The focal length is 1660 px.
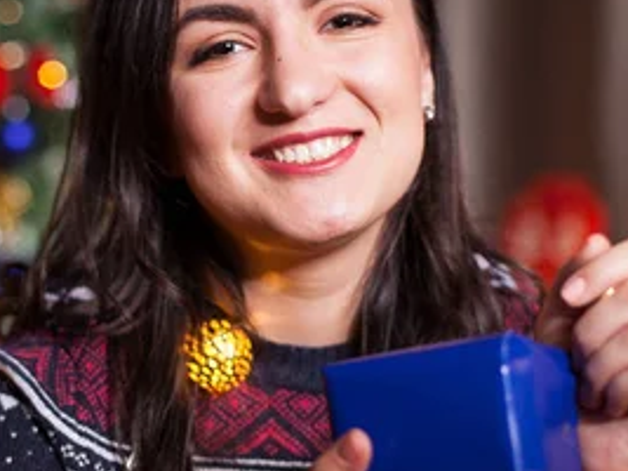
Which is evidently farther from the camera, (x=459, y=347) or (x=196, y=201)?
(x=196, y=201)

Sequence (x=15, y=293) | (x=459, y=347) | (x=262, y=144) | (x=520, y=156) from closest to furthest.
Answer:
(x=459, y=347) < (x=262, y=144) < (x=15, y=293) < (x=520, y=156)

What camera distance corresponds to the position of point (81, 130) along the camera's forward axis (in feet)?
4.48

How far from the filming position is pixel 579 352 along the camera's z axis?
1.01 meters

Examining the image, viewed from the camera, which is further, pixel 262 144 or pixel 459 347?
pixel 262 144

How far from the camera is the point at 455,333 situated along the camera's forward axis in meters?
1.33

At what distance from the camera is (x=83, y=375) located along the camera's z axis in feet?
4.16

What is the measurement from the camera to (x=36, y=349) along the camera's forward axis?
50.2 inches

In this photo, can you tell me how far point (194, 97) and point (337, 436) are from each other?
37cm

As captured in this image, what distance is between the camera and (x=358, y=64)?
1177mm

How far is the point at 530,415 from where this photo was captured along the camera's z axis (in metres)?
0.87

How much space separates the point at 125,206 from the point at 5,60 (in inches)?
81.1

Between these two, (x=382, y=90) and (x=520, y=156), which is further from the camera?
(x=520, y=156)

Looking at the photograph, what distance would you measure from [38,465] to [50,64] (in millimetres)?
2151

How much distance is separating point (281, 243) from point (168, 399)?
15 centimetres

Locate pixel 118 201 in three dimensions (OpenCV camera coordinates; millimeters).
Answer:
(-159, -28, 1344)

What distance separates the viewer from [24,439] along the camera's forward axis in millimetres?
1218

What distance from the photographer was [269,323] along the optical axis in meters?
1.31

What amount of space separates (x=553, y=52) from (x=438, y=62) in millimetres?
2797

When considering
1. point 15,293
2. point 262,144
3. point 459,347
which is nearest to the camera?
point 459,347

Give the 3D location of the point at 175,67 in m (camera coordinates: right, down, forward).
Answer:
(-0.10, -0.12, 1.21)

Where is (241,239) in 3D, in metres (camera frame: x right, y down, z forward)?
(-0.06, 0.00, 1.26)

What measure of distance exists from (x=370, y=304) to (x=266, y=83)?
233mm
